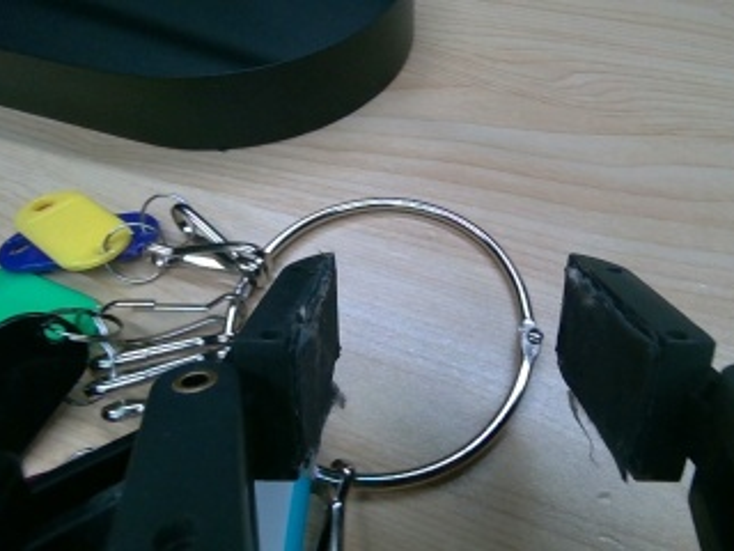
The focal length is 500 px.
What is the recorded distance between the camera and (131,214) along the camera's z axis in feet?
0.543

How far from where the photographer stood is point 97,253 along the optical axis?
150 millimetres

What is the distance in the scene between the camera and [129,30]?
0.754 feet

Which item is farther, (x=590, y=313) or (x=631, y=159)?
(x=631, y=159)

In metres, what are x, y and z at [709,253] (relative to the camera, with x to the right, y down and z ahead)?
(0.107, -0.007, 0.146)

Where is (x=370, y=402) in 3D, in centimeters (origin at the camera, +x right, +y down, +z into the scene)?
(0.1, 3.3, 12.8)

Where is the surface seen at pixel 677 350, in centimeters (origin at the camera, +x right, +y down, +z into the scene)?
(4.3, 1.0, 6.5)

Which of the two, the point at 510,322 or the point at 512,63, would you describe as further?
the point at 512,63

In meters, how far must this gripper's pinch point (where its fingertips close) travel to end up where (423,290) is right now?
0.035

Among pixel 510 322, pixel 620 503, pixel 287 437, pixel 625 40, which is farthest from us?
pixel 625 40

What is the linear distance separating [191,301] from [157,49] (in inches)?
5.22

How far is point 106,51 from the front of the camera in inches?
8.76

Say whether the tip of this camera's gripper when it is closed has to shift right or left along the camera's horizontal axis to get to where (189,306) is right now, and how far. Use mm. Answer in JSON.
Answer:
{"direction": "left", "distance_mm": 69}

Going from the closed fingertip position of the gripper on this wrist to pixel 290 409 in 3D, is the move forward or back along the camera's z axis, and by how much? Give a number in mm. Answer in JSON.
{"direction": "back", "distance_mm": 38}

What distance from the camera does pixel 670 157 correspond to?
0.557 feet

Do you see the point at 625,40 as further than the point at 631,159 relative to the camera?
Yes

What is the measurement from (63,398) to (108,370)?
0.011 meters

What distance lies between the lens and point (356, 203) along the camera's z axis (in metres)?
0.162

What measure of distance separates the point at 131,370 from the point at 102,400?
10 millimetres

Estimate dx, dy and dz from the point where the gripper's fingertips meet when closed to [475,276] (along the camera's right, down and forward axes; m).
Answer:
(0.014, -0.006, 0.036)

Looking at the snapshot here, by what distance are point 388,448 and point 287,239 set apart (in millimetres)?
70

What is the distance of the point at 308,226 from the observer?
0.159m

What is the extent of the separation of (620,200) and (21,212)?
195 millimetres

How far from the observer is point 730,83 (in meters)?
0.191

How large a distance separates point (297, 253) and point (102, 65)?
13.4 cm

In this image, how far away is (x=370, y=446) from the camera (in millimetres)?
122

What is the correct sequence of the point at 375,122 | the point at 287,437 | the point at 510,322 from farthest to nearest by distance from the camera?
the point at 375,122
the point at 510,322
the point at 287,437
